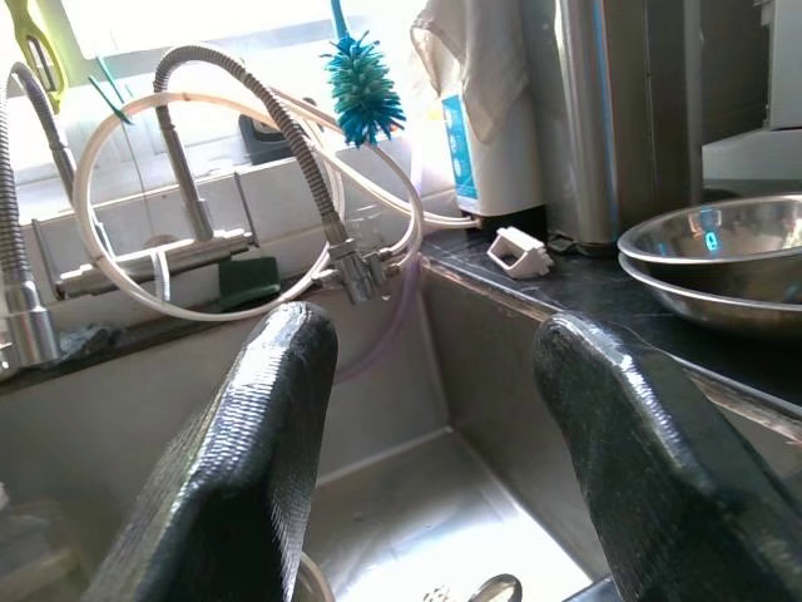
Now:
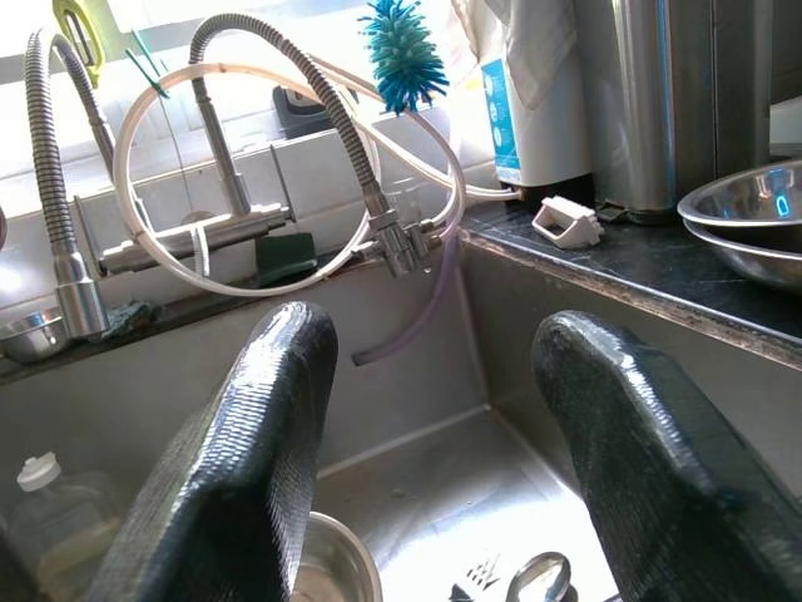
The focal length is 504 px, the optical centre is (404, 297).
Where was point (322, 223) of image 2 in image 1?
[286, 248]
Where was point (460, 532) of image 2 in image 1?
[418, 555]
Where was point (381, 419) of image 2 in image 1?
[343, 442]
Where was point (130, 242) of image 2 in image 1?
[90, 266]
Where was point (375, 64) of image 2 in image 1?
[335, 99]
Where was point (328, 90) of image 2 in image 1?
[289, 123]
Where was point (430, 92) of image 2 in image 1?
[389, 126]
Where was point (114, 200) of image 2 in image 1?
[74, 223]
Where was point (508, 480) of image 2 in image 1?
[466, 502]
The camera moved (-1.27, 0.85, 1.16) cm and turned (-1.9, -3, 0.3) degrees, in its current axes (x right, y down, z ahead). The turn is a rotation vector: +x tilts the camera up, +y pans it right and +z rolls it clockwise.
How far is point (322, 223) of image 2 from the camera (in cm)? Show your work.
Match in image 1: (286, 248)
Lens distortion: small
Corrected for the turn = (286, 248) rotated by (1.9, 3, -0.3) degrees = (313, 232)
Parallax in x = 313 - 322 = -9 px, too small to triangulate
Depth by eye ≈ 55.6 cm
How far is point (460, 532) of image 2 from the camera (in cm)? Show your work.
Match in image 1: (418, 555)
Lens distortion: small
Corrected for the turn = (418, 555) rotated by (1.9, 3, -0.3) degrees = (445, 535)
Parallax in x = 445 - 460 = -15 px
Pixels from centre = 445 - 404 = 41 px
Depth = (focal length * move right - pixels from centre * move ahead) / parallax = (504 * (-1.27) - 41 * 1.16) / (-15) = (-640.08 - 47.56) / (-15) = -687.64 / (-15) = 45.8 cm
